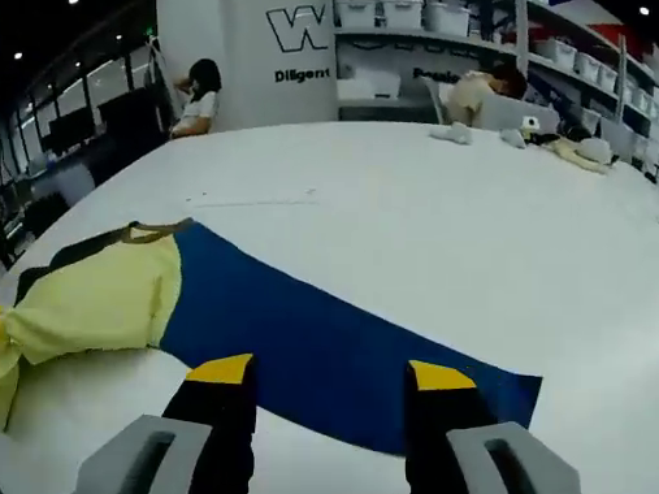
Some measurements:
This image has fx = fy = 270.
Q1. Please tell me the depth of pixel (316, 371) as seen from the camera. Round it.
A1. 19 centimeters

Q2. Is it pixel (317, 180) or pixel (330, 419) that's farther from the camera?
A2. pixel (317, 180)

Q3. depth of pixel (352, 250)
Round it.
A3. 31 centimeters

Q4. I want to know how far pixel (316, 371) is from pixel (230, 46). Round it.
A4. 264 centimeters

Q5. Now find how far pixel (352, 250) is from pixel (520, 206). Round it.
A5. 31 centimeters

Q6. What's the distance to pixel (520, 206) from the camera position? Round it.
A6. 38 centimeters

